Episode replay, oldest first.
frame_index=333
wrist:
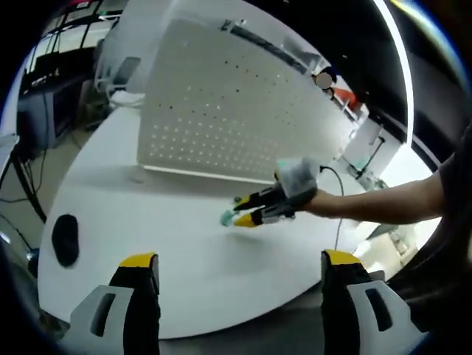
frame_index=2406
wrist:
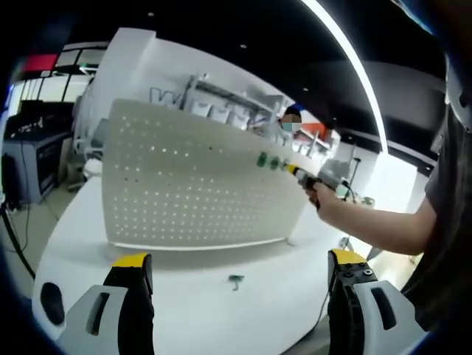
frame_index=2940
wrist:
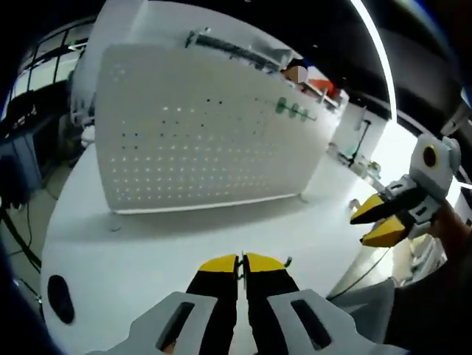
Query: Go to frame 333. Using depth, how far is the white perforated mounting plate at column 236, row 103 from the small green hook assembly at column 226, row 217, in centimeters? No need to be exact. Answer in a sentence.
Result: The small green hook assembly at column 226, row 217 lies at a distance from the white perforated mounting plate at column 236, row 103 of about 27 centimetres.
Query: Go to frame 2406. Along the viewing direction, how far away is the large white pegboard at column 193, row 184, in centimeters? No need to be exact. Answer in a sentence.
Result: The depth of the large white pegboard at column 193, row 184 is 37 centimetres.
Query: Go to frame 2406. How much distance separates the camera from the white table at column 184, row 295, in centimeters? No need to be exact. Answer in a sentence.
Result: The camera sees the white table at column 184, row 295 at a depth of 27 centimetres.
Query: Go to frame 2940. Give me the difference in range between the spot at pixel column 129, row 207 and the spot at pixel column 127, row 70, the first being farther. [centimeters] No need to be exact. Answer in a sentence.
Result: The distance from the camera to the spot at pixel column 129, row 207 exceeds that to the spot at pixel column 127, row 70 by 16 centimetres.
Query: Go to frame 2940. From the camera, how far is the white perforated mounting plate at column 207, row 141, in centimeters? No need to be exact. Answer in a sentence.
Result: The scene depth at the white perforated mounting plate at column 207, row 141 is 32 centimetres.
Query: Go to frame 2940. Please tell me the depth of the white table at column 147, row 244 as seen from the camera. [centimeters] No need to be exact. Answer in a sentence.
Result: Looking through the camera, the white table at column 147, row 244 is about 28 centimetres away.
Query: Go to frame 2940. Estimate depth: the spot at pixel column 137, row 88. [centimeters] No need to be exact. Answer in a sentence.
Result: The estimated depth of the spot at pixel column 137, row 88 from the camera is 19 centimetres.
